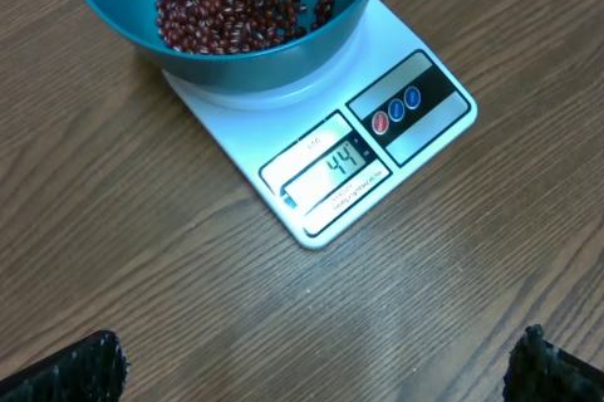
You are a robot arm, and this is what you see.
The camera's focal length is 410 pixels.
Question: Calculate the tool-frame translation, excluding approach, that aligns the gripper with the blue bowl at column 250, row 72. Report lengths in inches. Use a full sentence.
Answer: The in-plane displacement from the gripper axis to the blue bowl at column 250, row 72 amounts to 1.4 in left and 1.8 in up.

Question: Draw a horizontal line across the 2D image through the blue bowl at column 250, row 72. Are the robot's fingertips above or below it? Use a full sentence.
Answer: The robot's fingertips appear below the blue bowl at column 250, row 72 in the 2D image.

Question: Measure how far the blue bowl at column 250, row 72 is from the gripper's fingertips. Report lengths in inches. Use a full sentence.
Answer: From the fingertips, the distance to the blue bowl at column 250, row 72 comes to 6.1 in.

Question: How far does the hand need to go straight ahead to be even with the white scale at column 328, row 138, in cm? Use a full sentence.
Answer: The approach depth from the fingertips to the white scale at column 328, row 138 is about 18.5 cm.

